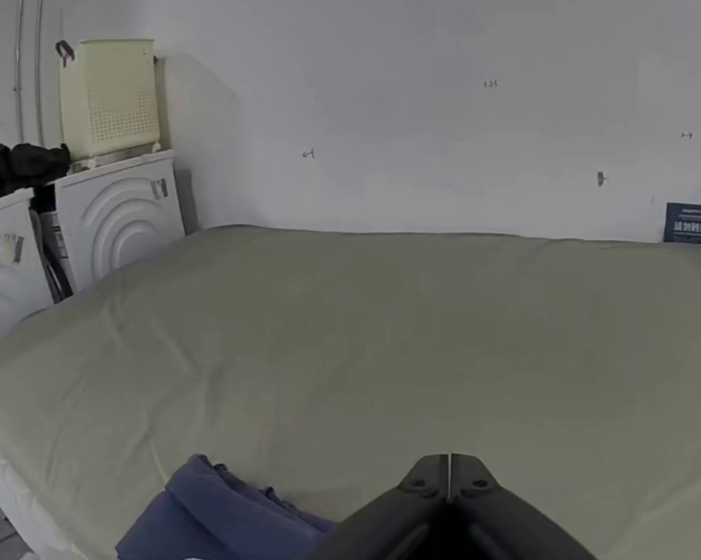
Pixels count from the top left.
Pixel (665,402) is at a depth of 381 mm.
Seen from the camera, pixel (292,91) lies at a depth of 1347 mm.
Of pixel (621,187) and pixel (124,267), the camera is closer to pixel (621,187).
Pixel (353,534) sits 73 mm from the camera.
As the crow flies, pixel (523,290) to pixel (292,91) is 1073 mm.
In camera coordinates, pixel (299,260) has a depth of 1095 mm.
The z-distance from the camera to pixel (523,290) is 755 mm.
